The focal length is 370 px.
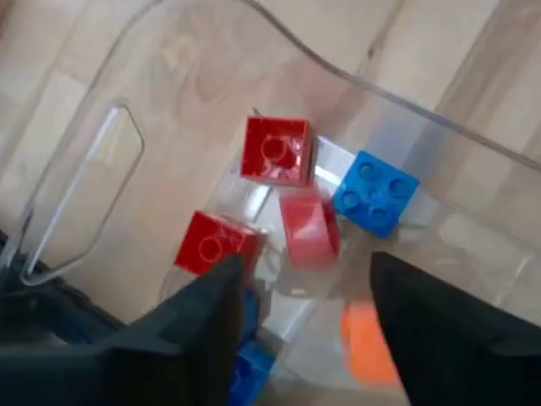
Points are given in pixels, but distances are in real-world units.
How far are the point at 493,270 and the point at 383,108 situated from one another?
99 mm

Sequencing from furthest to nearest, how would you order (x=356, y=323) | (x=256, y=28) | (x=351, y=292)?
(x=256, y=28) > (x=351, y=292) > (x=356, y=323)

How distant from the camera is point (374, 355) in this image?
0.552 feet

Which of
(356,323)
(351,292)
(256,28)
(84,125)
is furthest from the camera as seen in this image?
(84,125)

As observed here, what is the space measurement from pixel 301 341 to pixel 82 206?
166mm

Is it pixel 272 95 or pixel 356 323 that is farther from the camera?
pixel 272 95

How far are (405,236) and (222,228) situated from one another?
95 mm

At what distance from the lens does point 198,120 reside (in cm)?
22.7

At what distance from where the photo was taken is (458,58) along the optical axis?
19.1 cm

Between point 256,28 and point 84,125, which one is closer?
point 256,28

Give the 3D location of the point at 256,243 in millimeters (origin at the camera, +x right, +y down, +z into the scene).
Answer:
(-7, 22, 203)

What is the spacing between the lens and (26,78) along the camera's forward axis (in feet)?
0.868

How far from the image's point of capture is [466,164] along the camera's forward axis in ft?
0.613

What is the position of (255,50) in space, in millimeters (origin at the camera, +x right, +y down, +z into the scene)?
(-9, -90, 220)

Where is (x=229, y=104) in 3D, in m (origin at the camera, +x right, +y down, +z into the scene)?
(-0.025, -0.059, 0.223)

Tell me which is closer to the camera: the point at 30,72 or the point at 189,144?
the point at 189,144

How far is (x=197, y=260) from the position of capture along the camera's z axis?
193 mm

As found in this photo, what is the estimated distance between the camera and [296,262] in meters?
0.188

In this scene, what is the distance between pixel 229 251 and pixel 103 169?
0.114 meters

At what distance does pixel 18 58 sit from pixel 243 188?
20.0 centimetres

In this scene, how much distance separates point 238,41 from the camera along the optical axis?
22.3cm

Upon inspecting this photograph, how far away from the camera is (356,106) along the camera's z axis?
0.203 meters

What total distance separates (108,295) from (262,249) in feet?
0.355
